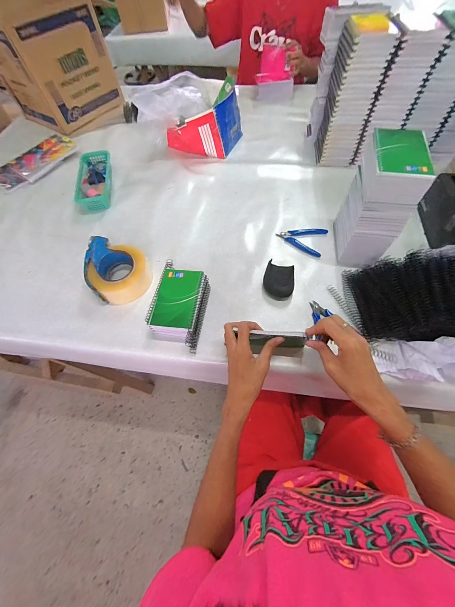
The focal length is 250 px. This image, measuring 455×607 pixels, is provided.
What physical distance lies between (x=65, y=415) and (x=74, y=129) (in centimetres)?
114.1

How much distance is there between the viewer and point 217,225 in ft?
2.083

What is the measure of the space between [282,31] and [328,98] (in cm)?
46.7

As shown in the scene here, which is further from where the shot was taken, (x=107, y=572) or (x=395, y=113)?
(x=107, y=572)

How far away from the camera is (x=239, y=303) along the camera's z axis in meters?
0.528

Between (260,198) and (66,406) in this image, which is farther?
(66,406)

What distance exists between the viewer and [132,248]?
542 mm

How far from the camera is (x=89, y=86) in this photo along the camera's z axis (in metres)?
0.836

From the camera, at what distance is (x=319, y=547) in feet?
0.716

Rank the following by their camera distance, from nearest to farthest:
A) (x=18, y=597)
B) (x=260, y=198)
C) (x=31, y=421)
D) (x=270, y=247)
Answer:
(x=270, y=247) < (x=260, y=198) < (x=18, y=597) < (x=31, y=421)

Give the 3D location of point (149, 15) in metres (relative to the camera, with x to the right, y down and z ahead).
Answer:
(-0.409, -1.508, 1.308)

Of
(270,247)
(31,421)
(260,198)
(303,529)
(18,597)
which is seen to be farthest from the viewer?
(31,421)

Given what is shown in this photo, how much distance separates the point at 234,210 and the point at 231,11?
849 mm

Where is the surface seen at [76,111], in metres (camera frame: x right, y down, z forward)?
(-0.509, -0.644, 0.839)

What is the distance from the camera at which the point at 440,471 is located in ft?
0.992

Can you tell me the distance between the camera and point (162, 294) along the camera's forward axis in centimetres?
49.0

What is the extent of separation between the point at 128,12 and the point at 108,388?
1.853 meters

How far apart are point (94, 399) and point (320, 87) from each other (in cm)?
142.6

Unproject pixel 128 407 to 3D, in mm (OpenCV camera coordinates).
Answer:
(-455, 475, 1143)

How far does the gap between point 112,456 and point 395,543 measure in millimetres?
1118

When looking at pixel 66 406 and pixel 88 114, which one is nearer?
pixel 88 114

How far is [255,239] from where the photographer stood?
0.598 meters

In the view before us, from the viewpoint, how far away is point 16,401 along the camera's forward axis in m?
1.073
